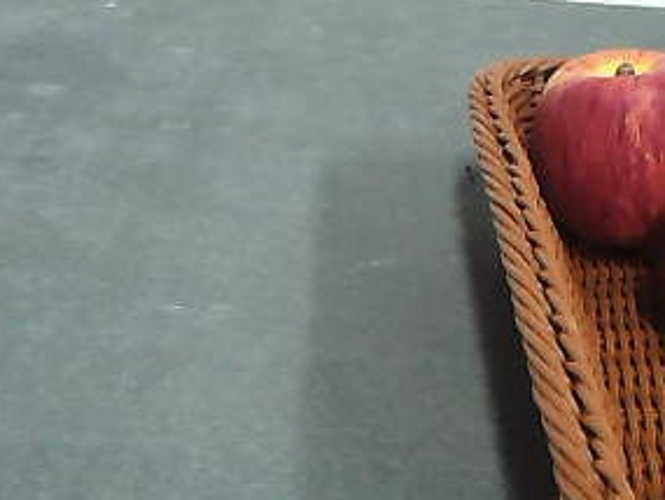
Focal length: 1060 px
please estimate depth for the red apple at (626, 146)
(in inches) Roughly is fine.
14
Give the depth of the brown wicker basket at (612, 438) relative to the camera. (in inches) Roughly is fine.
9
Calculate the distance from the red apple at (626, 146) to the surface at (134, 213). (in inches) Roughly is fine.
8
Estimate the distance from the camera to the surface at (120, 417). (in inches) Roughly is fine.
13
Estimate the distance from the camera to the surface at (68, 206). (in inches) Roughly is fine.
17
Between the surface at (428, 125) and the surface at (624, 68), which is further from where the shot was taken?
surface at (428, 125)
